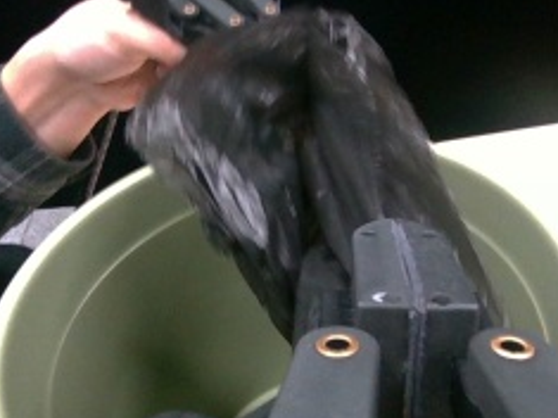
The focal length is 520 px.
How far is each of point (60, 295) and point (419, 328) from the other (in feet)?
0.59

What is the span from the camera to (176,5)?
10.30 inches

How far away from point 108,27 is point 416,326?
0.28 m

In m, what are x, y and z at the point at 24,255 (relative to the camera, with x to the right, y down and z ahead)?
(-0.229, 0.043, 0.499)

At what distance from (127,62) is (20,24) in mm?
1041

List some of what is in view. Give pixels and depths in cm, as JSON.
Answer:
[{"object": "bin", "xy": [77, 295], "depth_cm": 23.1}]

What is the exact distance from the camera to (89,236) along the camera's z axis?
236 mm

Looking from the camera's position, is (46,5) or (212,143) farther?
(46,5)

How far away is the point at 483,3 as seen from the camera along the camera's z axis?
1241mm

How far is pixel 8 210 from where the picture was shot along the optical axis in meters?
0.39

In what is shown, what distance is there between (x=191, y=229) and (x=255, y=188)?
5.26 inches

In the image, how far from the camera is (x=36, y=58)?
0.34 meters

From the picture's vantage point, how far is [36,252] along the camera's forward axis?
0.22m

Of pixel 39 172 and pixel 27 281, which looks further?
pixel 39 172

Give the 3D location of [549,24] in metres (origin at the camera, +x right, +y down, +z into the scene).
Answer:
(0.709, -0.485, 1.287)

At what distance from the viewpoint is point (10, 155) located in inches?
14.32

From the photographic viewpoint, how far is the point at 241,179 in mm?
153

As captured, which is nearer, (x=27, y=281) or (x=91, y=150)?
(x=27, y=281)
